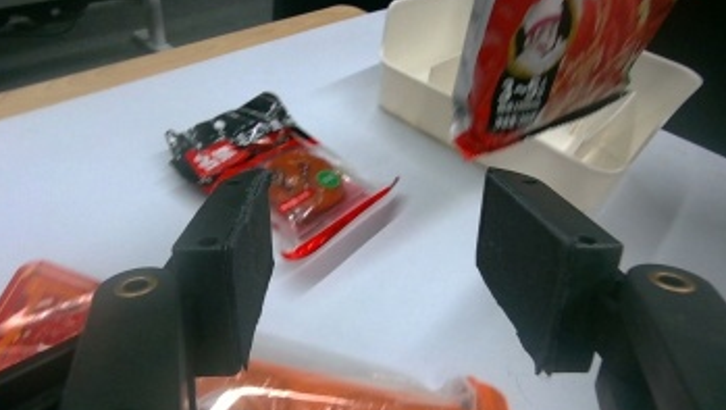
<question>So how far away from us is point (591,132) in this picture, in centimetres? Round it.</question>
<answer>43 cm</answer>
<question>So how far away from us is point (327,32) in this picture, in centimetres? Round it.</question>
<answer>56 cm</answer>
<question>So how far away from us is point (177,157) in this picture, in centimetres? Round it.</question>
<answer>32 cm</answer>
